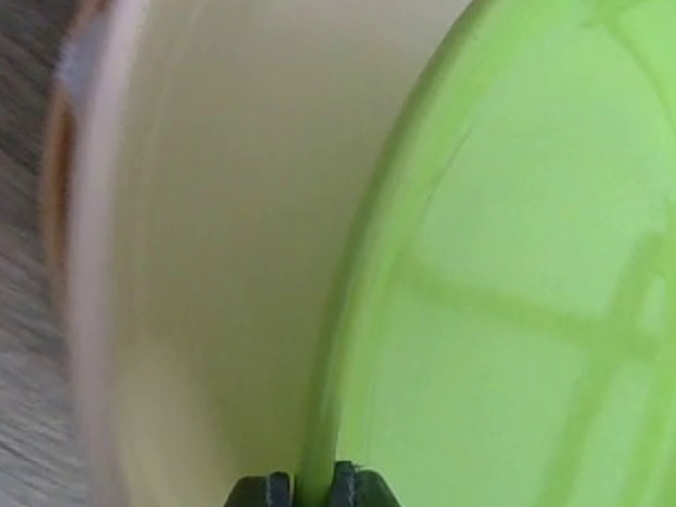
Estimate the camera's range to the surface at (464, 249). A rough figure will do.
0.13 m.
the surface at (609, 455) or the surface at (433, 339) nearer to camera
The surface at (433, 339).
For this image, determine the depth of the surface at (558, 455). A rough figure will do.
0.16 m.
Not the pixel distance, the real one: how far is the surface at (433, 339) from the surface at (558, 455)? A rough figure will do.
0.05 m.
Give the depth of the surface at (44, 451) relative to the camera. A rough figure will do.
0.16 m.
